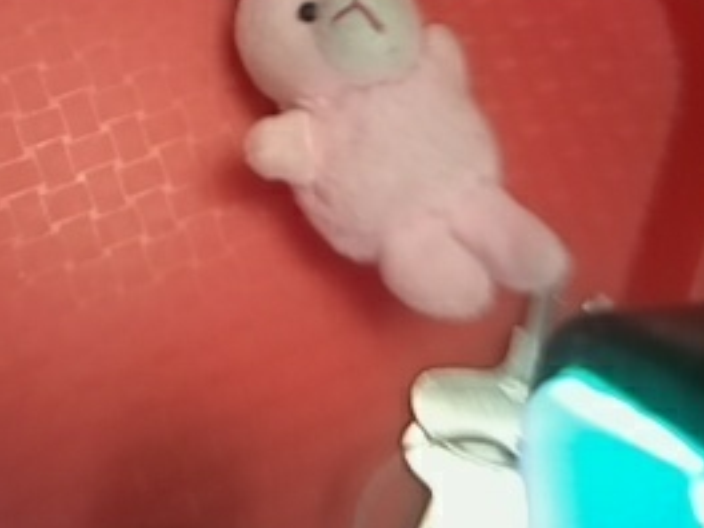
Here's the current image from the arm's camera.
the pink bunny at column 369, row 86 z distance from camera = 6 inches.
point column 334, row 172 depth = 6 inches.
point column 193, row 348 / point column 150, row 9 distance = 3 inches.
depth reading for point column 41, row 132 = 7 inches.
which farther point column 262, row 150 or point column 356, row 494 = Point column 356, row 494.
camera-to-point column 193, row 348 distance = 7 inches.
camera-to-point column 150, row 9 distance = 7 inches.
depth to point column 86, row 193 = 7 inches.
